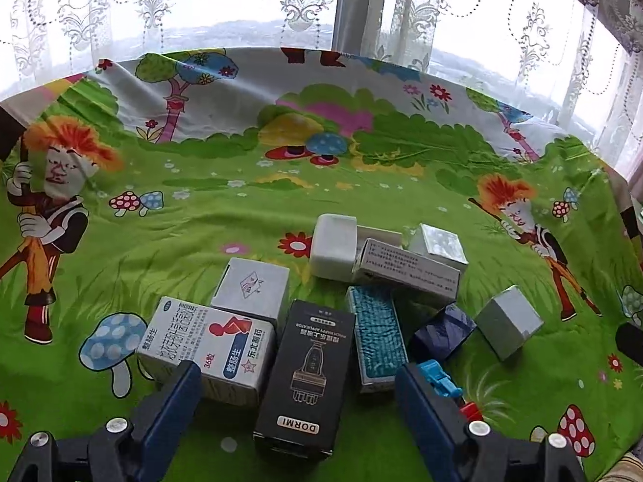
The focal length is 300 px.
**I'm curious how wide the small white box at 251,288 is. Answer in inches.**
1.6 inches

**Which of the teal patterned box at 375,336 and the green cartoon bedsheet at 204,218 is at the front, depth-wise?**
The teal patterned box

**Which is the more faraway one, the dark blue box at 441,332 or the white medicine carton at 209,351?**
The dark blue box

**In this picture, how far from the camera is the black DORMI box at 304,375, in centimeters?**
14.6 centimeters

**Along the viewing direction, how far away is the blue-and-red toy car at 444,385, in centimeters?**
15.6 centimeters

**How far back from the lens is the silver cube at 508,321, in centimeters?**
18.6 centimeters

